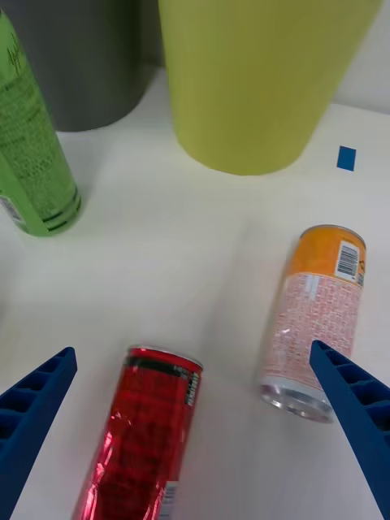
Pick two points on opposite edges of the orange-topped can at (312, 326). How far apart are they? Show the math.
True size ≈ 13.7 cm
Edge pixels: (288, 411), (341, 227)
Size in the image = √((341 − 288)² + (411 − 227)²) = 191 px
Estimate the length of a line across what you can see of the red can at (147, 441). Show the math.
True size ≈ 4.6 cm
Edge pixels: (103, 431), (184, 450)
Size in the image = √((184 − 103)² + (450 − 431)²) = 83 px
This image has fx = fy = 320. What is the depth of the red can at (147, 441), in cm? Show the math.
Distance = focal length × true size ÷ size in the image = 320 × 4.6 ÷ 83 = 17.7 cm
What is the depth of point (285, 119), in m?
0.282
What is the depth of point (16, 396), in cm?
11.0
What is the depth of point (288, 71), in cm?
24.0
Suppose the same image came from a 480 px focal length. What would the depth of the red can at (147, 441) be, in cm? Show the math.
Distance = focal length × true size ÷ size in the image = 480 × 4.6 ÷ 83 = 26.6 cm
